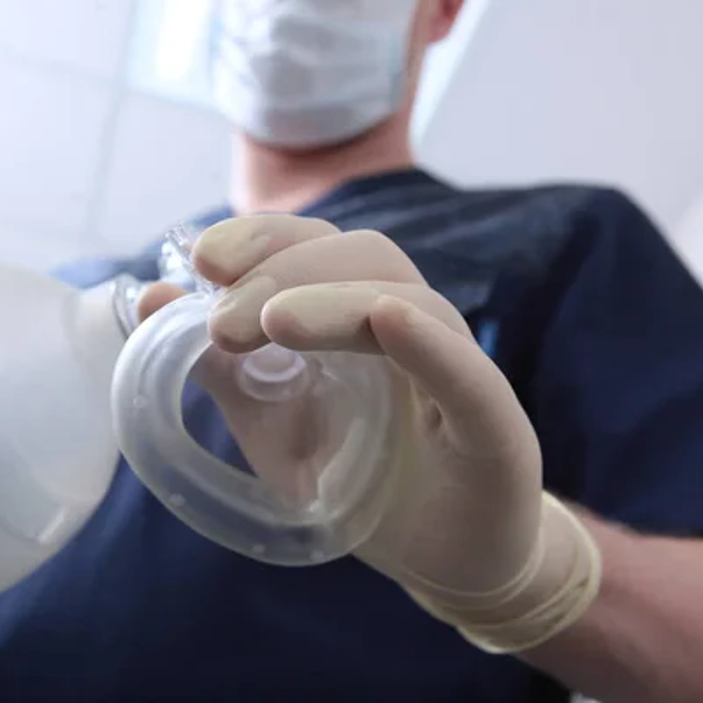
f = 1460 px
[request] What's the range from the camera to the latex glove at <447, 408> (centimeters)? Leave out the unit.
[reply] 44.9
